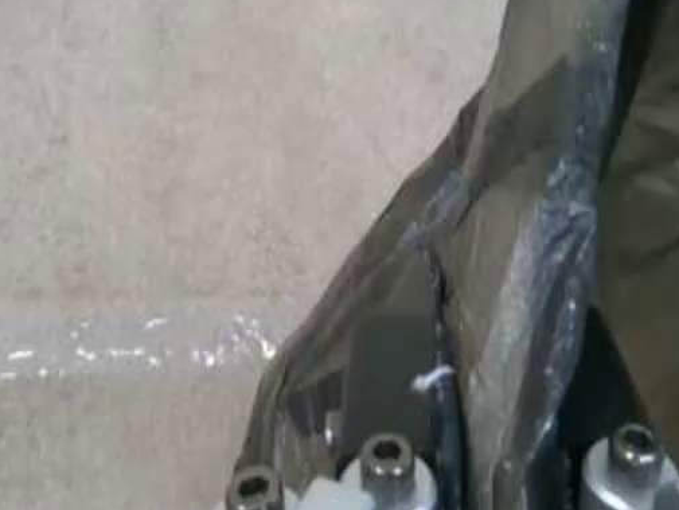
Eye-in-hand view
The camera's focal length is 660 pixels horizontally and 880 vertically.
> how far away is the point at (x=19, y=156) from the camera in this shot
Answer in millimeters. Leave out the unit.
531
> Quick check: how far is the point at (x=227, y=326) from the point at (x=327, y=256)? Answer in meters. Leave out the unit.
0.104
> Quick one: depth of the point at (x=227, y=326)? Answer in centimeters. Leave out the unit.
53.0
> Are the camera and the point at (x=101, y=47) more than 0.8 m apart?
No.
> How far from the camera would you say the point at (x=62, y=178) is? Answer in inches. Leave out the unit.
21.1
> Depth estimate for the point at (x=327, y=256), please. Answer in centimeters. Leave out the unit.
58.4
